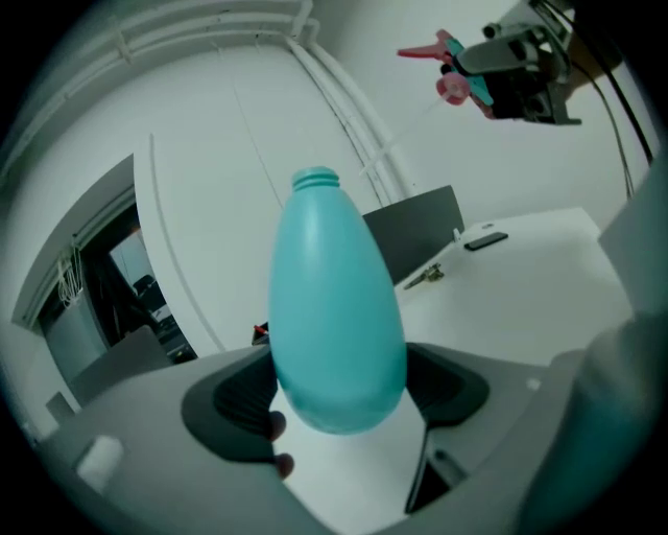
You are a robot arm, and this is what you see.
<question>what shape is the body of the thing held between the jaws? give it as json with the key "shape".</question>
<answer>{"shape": "teardrop"}</answer>
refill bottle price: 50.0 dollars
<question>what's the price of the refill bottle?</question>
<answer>the refill bottle costs 50.0 dollars.</answer>
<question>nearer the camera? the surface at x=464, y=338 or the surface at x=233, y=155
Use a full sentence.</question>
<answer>Comparing how far the surface at x=464, y=338 and the surface at x=233, y=155 are from the camera, the nearer is the surface at x=464, y=338.</answer>
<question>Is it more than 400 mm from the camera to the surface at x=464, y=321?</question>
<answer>no</answer>
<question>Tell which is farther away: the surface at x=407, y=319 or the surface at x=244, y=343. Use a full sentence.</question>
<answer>Of the pair the surface at x=407, y=319 and the surface at x=244, y=343, the one farther out is the surface at x=244, y=343.</answer>
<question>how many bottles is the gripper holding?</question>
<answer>the gripper is holding one bottle.</answer>
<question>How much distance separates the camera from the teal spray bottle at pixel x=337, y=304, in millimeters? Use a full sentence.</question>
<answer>Looking through the camera, the teal spray bottle at pixel x=337, y=304 is about 50 mm away.</answer>
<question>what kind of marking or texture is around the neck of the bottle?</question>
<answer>ridged screw threads</answer>
